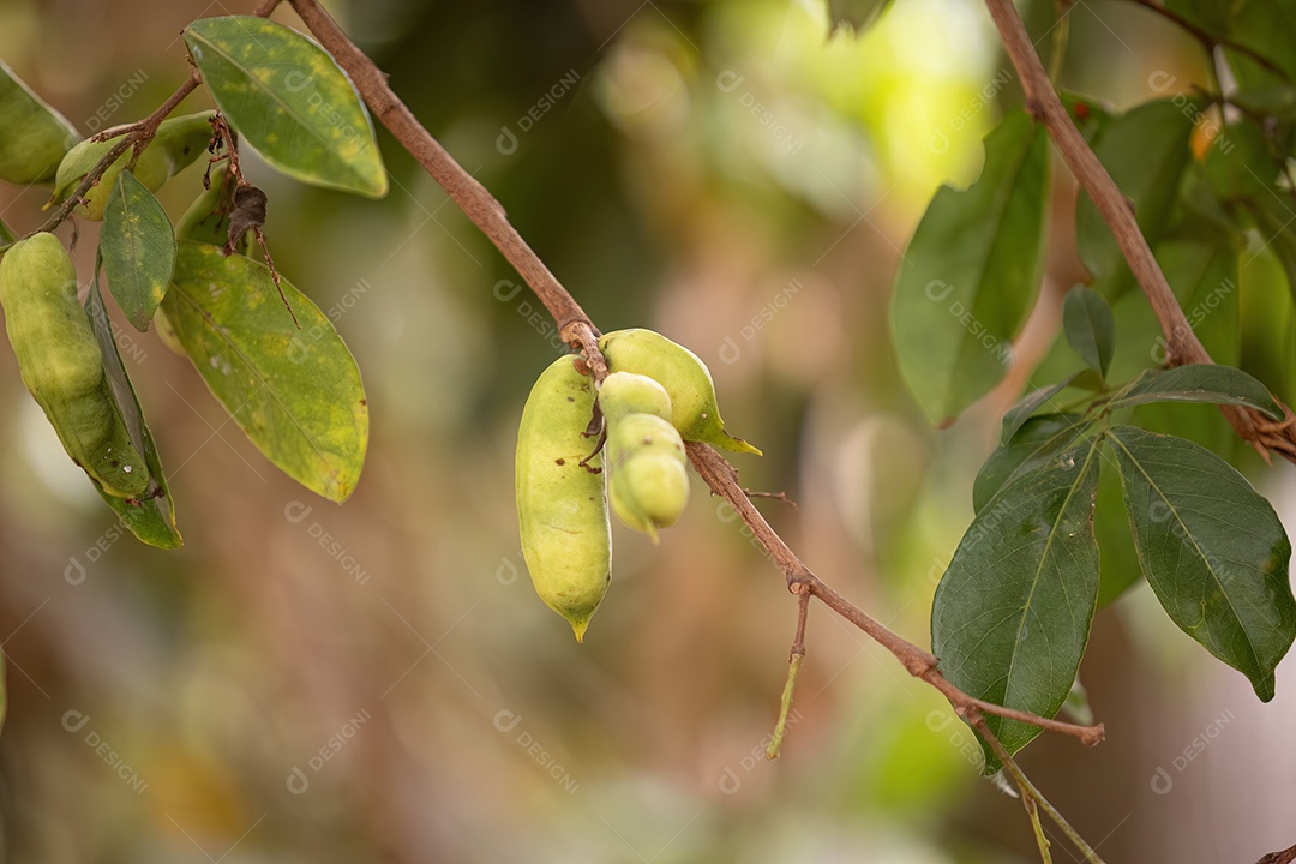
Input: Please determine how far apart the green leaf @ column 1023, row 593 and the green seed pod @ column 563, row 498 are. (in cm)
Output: ~11.9 centimetres.
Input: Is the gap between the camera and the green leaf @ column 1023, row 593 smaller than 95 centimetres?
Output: Yes.
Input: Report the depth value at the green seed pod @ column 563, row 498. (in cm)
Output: ~37.8 centimetres.
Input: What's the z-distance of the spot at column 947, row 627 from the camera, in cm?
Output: ~40.7 centimetres.
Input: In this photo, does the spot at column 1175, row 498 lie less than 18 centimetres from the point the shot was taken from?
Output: No.
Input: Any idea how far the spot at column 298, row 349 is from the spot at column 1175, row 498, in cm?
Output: ~21.9 centimetres.
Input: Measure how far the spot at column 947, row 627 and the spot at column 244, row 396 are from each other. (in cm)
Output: ~18.5 centimetres.
